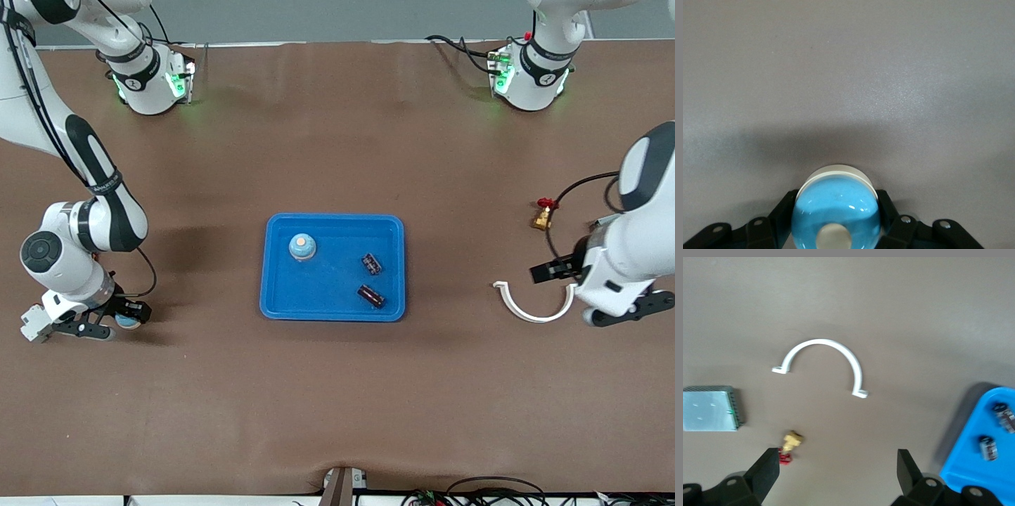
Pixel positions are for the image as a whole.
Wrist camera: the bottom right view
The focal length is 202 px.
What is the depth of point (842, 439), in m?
0.479
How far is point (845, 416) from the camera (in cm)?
45.9
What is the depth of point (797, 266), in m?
0.368
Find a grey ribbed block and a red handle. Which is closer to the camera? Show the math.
Grey ribbed block: pixel (709, 408), depth: about 43.7 cm
Red handle: pixel (786, 458), depth: about 48.3 cm
Comparison: 43.7 < 48.3
Closer: grey ribbed block
